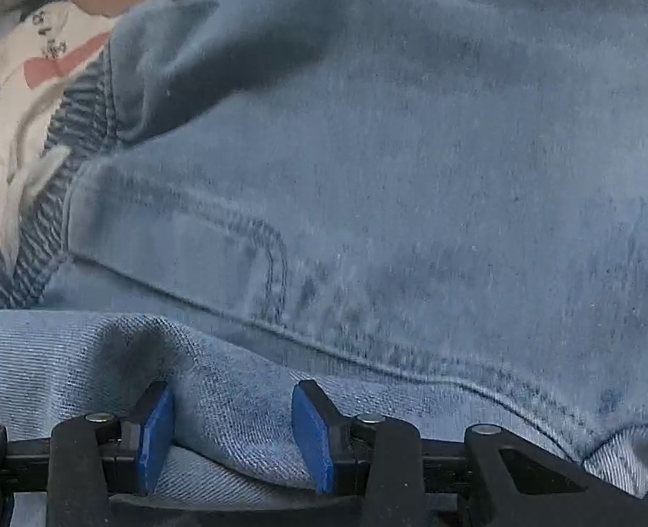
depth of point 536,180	187 millimetres
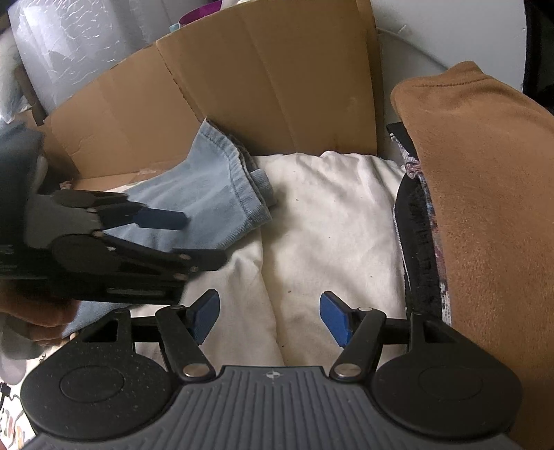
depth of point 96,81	323 millimetres
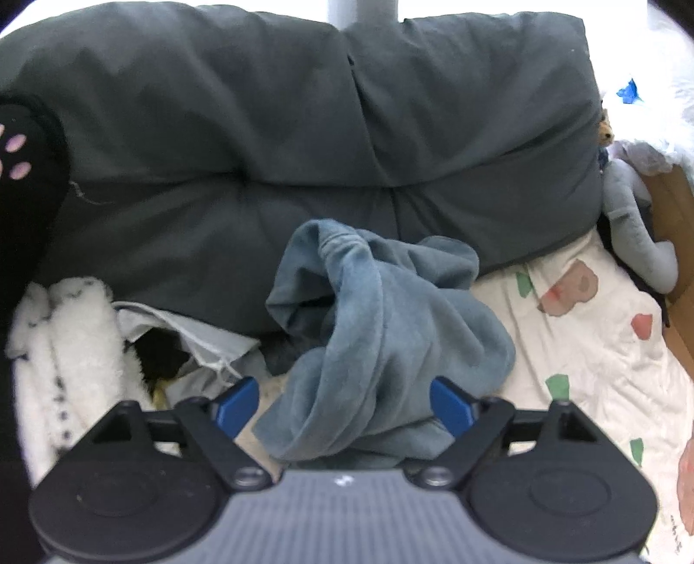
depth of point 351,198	377 millimetres
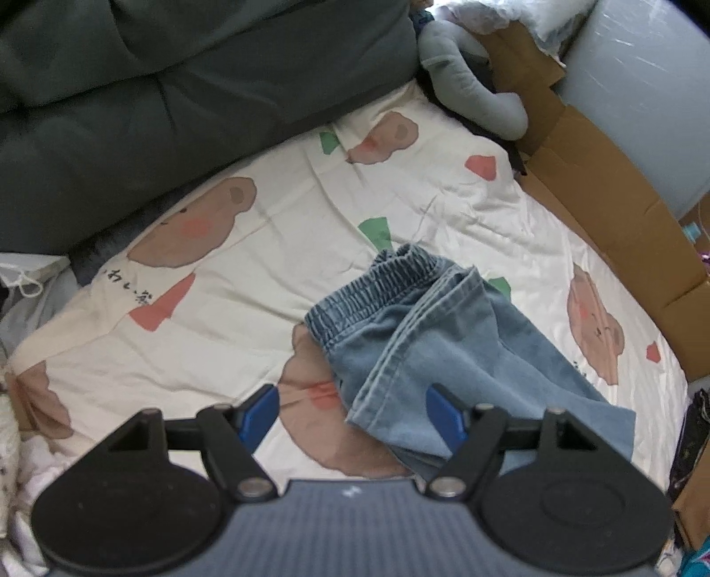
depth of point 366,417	289 millimetres
